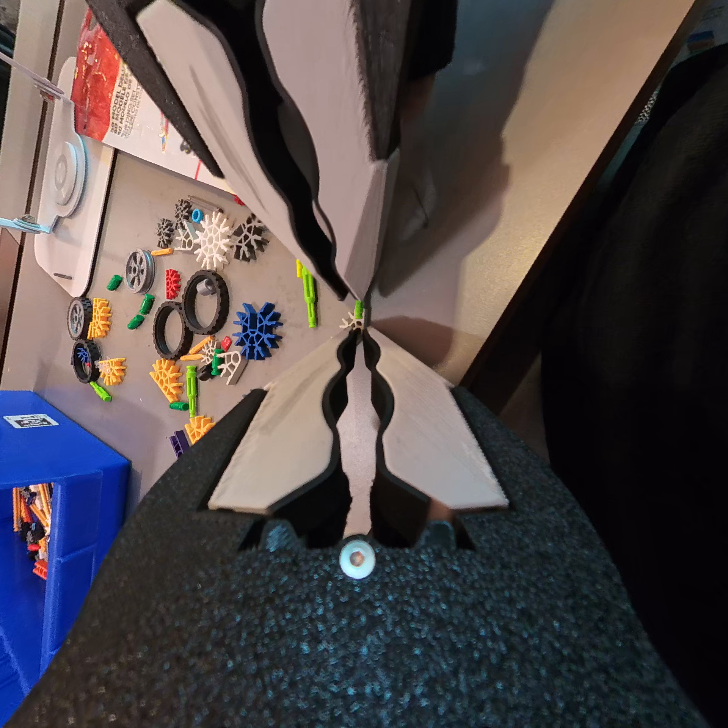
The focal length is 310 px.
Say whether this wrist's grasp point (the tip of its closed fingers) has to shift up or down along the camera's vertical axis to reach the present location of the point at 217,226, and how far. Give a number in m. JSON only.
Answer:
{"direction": "up", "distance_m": 0.075}

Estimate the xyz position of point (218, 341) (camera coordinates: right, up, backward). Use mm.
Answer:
(-100, 15, -210)

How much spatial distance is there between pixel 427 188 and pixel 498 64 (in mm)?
51

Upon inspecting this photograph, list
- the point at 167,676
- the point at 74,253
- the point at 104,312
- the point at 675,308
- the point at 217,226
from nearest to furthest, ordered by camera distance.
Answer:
the point at 167,676 → the point at 675,308 → the point at 217,226 → the point at 104,312 → the point at 74,253

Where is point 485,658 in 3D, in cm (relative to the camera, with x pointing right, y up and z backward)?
(1.6, -4.0, -4.1)

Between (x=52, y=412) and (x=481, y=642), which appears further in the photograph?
(x=52, y=412)

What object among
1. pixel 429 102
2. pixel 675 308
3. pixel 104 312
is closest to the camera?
pixel 675 308

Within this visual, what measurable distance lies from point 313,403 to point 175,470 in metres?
0.037

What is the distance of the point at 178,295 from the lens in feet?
0.769

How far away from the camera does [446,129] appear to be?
133 millimetres

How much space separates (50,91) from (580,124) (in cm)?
46.2

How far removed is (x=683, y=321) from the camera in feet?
0.294

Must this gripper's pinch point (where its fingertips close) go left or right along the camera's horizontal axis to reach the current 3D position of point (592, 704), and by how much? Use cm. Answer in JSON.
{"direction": "right", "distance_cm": 2.8}

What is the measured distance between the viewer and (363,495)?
155 mm

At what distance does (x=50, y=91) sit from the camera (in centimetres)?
29.7

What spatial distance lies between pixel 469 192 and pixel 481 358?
71mm

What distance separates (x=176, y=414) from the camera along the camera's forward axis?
0.236m

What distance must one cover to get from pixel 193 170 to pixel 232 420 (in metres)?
0.203

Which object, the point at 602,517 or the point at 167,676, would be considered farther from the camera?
the point at 602,517

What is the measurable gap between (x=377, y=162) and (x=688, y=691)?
181 mm

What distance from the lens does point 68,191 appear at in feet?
1.012

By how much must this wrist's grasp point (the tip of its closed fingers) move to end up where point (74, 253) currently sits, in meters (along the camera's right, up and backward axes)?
(-0.302, 0.100, -0.166)

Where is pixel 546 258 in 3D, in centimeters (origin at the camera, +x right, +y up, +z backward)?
(7.2, 4.1, -12.0)

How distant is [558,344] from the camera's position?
11.9 centimetres

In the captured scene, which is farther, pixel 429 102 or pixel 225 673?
pixel 429 102

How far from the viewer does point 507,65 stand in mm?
121

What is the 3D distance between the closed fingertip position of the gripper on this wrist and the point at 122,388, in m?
0.256
